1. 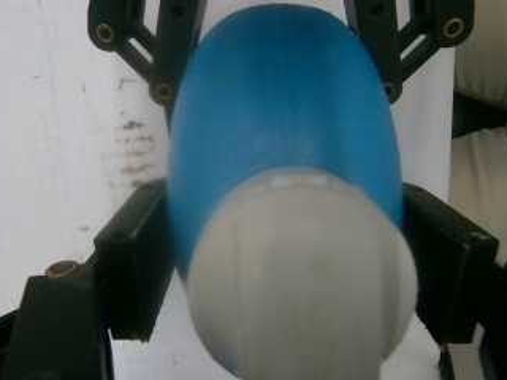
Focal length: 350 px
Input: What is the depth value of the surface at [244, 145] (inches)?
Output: 2.8
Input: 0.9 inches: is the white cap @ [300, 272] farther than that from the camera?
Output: yes
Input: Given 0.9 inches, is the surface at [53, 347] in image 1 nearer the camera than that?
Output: no
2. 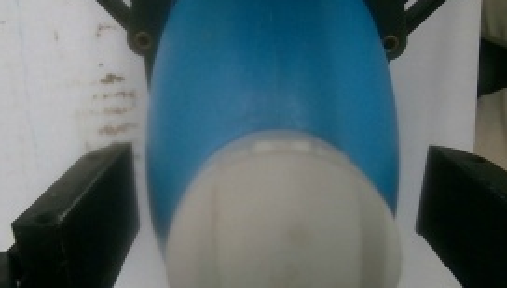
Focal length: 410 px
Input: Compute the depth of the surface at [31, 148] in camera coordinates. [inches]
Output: 11.1
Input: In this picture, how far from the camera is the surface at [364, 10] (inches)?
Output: 3.7
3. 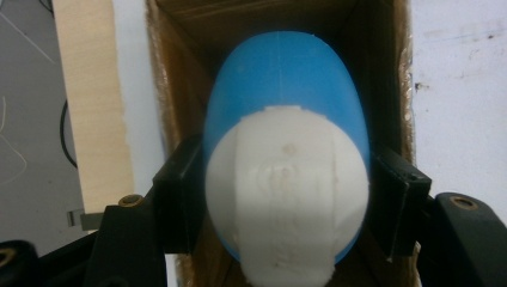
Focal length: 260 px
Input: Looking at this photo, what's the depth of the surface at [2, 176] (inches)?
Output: 43.6
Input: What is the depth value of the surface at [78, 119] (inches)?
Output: 12.3
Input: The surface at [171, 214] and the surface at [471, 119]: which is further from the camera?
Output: surface at [471, 119]
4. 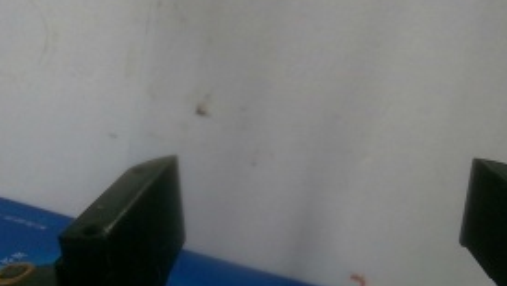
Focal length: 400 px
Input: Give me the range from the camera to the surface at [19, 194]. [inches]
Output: 10.5
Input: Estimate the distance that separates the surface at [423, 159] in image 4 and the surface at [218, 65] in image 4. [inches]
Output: 5.0
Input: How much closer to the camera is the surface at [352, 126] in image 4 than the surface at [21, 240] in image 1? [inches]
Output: 2.5
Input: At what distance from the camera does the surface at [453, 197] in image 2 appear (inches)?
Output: 3.6
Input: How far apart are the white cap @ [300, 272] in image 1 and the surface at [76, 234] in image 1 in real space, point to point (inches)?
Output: 10.9
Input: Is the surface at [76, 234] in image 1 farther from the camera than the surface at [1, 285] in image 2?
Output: yes
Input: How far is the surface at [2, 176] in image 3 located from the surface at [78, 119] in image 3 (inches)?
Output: 46.6
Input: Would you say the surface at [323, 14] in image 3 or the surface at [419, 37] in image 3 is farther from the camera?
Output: surface at [419, 37] in image 3
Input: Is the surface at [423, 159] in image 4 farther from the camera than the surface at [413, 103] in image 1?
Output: no
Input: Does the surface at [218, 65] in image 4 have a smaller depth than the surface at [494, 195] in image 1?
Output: yes
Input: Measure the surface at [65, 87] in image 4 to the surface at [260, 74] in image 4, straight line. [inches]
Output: 4.7
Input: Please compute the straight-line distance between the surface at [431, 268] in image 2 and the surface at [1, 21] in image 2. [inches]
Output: 13.4
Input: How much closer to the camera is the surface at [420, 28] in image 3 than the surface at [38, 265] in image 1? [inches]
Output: 1.7
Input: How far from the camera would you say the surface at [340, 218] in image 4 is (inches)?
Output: 9.0
